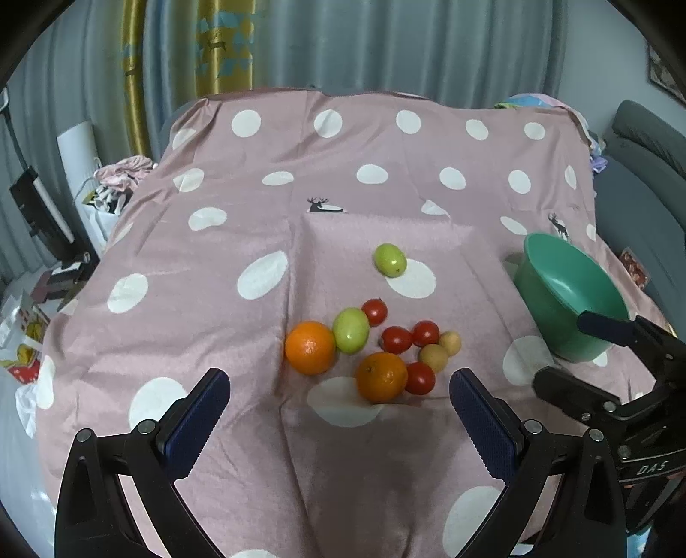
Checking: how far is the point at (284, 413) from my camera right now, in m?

Close to 0.176 metres.

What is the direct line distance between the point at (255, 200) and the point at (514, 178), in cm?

62.8 centimetres

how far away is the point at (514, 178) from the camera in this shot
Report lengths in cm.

The point at (514, 178) sits about 53.2 centimetres away.

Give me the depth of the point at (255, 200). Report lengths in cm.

I'd say 44.5 centimetres.

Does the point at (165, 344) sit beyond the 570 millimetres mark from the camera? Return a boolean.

False

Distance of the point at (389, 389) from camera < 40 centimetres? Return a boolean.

True

